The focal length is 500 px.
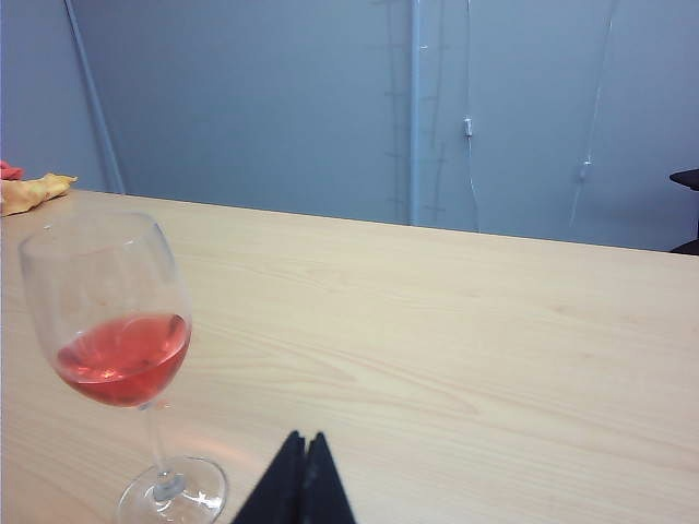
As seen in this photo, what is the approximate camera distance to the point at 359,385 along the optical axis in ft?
1.44

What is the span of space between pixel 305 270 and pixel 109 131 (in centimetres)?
221.8

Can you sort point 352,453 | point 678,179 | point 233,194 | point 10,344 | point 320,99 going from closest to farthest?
point 352,453 → point 10,344 → point 678,179 → point 320,99 → point 233,194

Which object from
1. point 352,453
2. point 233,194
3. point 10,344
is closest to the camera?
point 352,453

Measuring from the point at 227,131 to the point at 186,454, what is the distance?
1.98 meters

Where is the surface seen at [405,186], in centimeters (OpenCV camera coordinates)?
(19.9, -29.6, 197.7)

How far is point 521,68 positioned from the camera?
5.409 ft

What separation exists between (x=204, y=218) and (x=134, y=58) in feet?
5.71

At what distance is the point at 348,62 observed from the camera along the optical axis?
73.32 inches

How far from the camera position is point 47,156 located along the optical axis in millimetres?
2215

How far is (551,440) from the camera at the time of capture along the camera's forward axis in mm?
373

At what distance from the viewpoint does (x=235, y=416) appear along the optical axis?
0.41 meters

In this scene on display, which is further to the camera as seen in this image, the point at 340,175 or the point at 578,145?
the point at 340,175

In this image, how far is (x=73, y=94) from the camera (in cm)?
228.2

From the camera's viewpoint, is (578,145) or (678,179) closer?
(678,179)

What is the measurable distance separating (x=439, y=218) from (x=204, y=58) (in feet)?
3.86

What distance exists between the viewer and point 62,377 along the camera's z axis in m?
0.26

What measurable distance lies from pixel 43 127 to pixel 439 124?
1705mm

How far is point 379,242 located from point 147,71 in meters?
1.95

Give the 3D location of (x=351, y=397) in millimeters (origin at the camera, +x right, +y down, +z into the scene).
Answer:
(-4, 118, 425)

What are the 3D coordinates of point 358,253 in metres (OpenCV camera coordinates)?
(0.004, -0.009, 0.688)

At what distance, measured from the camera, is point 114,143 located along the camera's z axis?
8.091 feet

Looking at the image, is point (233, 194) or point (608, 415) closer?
point (608, 415)
